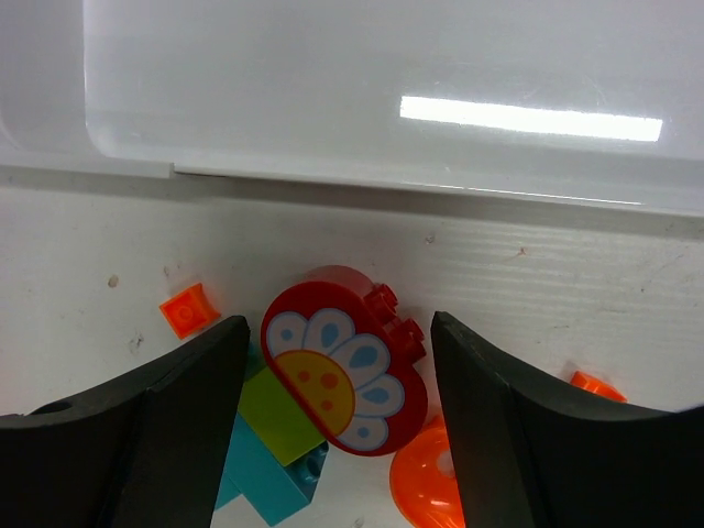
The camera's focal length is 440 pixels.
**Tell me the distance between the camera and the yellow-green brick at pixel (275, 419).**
Approx. 14.4 cm.

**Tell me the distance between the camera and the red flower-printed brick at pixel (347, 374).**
Approx. 13.8 cm.

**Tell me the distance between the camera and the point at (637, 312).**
Approx. 15.4 cm.

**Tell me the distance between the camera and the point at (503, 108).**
Approx. 14.5 cm.

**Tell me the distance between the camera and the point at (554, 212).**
Approx. 15.2 cm.

